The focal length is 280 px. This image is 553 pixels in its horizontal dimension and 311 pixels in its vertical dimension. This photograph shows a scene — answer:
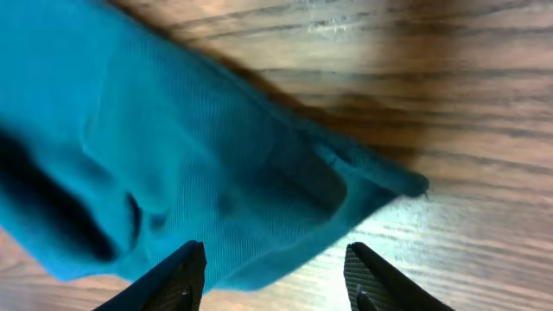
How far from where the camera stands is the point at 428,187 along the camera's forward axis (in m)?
0.091

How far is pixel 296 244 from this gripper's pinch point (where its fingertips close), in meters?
0.018

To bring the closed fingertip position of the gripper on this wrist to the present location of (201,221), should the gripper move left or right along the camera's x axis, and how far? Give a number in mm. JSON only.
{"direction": "left", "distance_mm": 29}

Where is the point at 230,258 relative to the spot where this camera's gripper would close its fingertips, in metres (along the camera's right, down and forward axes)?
(-0.018, 0.010, 0.024)

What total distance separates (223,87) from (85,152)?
0.078 metres

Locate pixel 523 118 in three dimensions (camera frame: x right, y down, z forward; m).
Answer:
(0.066, -0.009, 0.074)

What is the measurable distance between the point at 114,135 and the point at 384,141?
0.100m

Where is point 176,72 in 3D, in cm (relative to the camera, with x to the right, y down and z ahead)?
(-3.1, -2.6, 8.9)

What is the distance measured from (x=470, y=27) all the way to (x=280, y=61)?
1.96 inches

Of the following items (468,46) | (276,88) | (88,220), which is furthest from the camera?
(88,220)

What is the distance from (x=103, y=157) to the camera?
0.383 feet

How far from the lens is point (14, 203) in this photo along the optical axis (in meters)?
0.147

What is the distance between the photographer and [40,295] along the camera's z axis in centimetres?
26.2

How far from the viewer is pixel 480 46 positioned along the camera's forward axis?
6.9cm

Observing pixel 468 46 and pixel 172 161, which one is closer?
pixel 468 46

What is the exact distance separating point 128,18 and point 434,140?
0.342ft

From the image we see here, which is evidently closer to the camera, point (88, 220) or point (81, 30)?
point (81, 30)

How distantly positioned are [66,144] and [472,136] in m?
0.159

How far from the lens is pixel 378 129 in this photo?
0.286 feet

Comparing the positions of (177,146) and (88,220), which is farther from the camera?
(88,220)

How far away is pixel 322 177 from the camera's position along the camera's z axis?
96 millimetres

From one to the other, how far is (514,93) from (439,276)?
73 millimetres

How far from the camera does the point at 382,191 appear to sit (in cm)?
9.6

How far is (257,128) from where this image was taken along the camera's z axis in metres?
0.092

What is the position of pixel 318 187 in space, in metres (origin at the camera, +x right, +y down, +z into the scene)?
(0.015, 0.011, 0.097)

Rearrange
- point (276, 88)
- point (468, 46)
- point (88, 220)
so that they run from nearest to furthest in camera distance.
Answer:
point (468, 46) → point (276, 88) → point (88, 220)

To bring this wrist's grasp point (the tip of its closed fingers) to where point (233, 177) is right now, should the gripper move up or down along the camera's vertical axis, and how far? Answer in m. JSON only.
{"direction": "up", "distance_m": 0.027}
